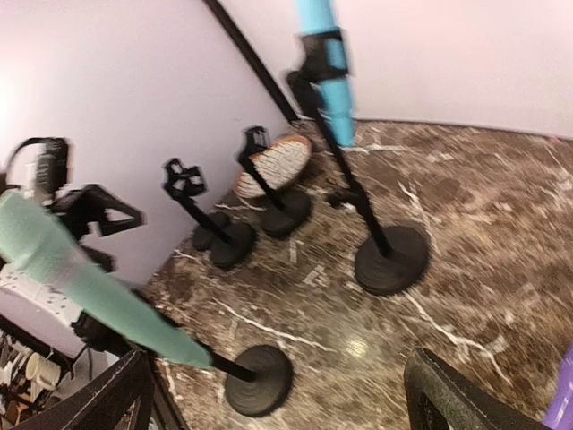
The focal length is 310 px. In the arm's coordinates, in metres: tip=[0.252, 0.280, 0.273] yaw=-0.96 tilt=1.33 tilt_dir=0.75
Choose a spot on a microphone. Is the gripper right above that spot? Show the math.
Microphone: at (92, 293)
Spot straight below the gripper: below the image
Error right in the image ≈ -0.155 m
Error up in the image ≈ 0.072 m
Image right, in the arm's axes = (cos(yaw), sin(yaw)) = (cos(-0.96), sin(-0.96)) = (0.574, -0.819)
Image up, in the arm's axes = (-sin(yaw), cos(yaw)) = (0.819, 0.574)
Move = error right * image right + error up * image up = -0.155 * (0.574, -0.819) + 0.072 * (0.819, 0.574) = (-0.030, 0.168) m
Goal = tip + move = (0.252, 0.280) + (-0.030, 0.168) = (0.222, 0.448) m
Length of the move = sqrt((-0.030)^2 + 0.168^2) = 0.171 m
Lined up (within 0.02 m)? 0.171 >= 0.02, so no
